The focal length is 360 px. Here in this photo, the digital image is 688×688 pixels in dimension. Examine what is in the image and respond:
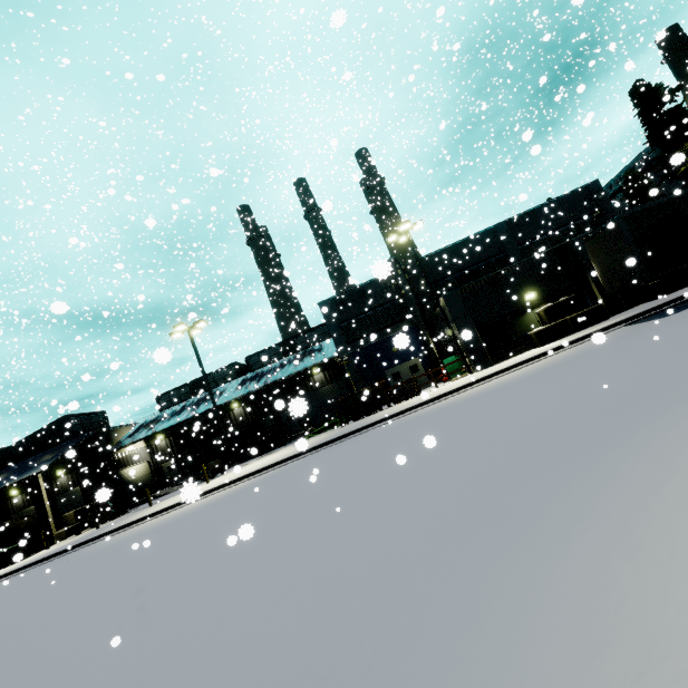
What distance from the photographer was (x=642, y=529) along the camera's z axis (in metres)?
2.60

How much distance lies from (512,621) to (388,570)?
1.47 m

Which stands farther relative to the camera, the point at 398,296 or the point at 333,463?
the point at 398,296

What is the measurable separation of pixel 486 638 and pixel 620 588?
87 centimetres

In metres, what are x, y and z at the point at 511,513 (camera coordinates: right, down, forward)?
(1.70, 1.72, 3.61)

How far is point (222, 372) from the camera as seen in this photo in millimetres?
42497

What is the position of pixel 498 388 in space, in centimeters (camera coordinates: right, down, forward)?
(554, 159, 1270)

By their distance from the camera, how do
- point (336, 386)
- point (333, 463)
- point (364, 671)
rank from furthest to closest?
point (336, 386) > point (333, 463) > point (364, 671)

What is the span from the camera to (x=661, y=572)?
7.08ft

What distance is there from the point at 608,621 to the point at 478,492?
8.15 ft

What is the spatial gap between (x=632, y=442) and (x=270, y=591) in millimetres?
4505

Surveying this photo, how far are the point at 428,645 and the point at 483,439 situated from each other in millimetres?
4934

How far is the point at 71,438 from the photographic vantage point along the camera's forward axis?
34.2 metres

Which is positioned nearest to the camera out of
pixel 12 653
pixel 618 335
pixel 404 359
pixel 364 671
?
pixel 364 671

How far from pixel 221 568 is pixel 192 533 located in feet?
15.6

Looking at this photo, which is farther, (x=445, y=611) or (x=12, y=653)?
(x=12, y=653)

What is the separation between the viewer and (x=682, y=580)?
6.71ft

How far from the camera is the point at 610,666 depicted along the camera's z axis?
1758mm

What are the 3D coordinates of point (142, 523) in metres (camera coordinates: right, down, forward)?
(-9.84, 8.77, 17.57)

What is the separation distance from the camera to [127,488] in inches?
1377

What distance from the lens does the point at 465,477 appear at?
5176 millimetres

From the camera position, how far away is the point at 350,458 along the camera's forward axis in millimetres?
11010

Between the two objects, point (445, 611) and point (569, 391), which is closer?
point (445, 611)
